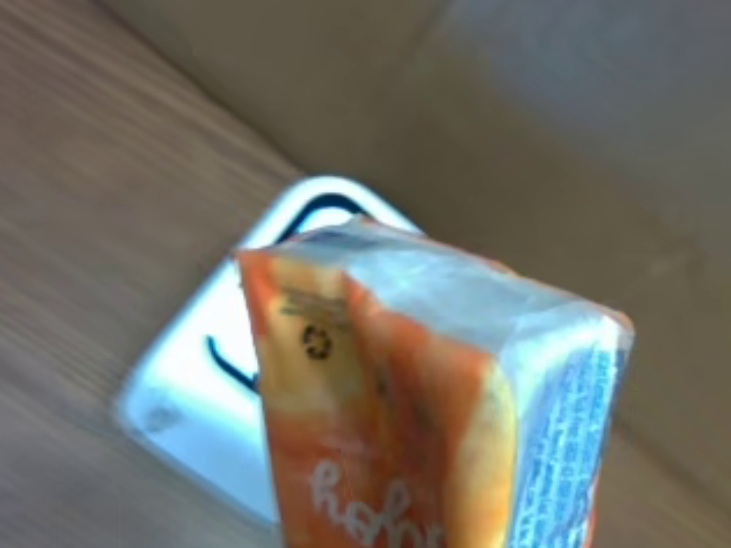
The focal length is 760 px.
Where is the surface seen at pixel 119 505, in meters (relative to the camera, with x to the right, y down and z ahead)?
(-0.097, 0.093, 0.314)

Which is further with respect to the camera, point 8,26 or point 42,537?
point 8,26

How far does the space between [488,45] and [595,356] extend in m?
0.227

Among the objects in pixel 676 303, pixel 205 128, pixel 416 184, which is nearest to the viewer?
pixel 676 303

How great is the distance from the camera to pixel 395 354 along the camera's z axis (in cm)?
9.5

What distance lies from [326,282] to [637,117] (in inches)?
8.49

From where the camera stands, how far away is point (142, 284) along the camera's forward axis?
1.164ft

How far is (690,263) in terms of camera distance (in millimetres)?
311

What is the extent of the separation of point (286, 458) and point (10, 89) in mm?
315

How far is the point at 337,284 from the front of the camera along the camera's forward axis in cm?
10.4

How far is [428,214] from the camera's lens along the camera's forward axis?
0.383m

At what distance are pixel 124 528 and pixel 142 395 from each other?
6.2 cm

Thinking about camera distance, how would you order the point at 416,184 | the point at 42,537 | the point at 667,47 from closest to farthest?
the point at 667,47 → the point at 42,537 → the point at 416,184

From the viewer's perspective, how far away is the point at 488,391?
85 mm

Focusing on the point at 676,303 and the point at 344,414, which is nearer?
the point at 344,414

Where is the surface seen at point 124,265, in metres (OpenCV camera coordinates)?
(-0.105, -0.003, 0.355)

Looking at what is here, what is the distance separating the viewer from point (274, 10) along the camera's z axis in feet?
1.147

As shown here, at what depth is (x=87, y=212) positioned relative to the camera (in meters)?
0.359

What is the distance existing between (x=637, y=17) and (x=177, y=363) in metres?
0.204

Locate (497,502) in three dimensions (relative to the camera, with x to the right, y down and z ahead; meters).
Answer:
(0.015, 0.027, 0.085)

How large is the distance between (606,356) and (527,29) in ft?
0.703

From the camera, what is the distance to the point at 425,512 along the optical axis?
9.7 cm

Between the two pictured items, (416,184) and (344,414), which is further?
(416,184)
